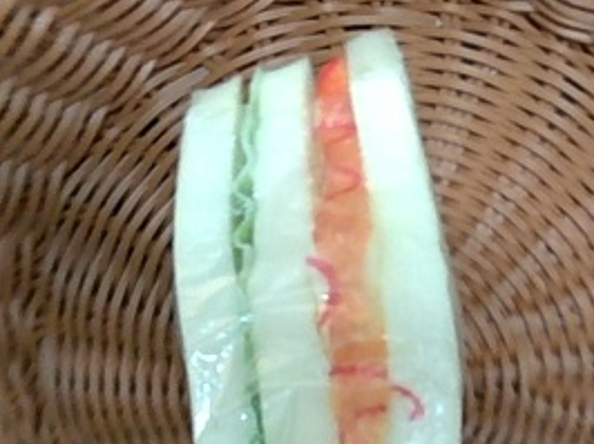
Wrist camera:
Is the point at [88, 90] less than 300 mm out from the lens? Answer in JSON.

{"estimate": true}

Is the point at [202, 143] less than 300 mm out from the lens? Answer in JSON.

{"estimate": true}

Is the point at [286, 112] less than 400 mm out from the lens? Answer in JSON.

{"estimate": true}

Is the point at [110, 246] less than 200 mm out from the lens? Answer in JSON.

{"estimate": false}

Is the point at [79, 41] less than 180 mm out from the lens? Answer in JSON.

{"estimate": false}

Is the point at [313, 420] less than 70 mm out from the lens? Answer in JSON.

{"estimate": false}

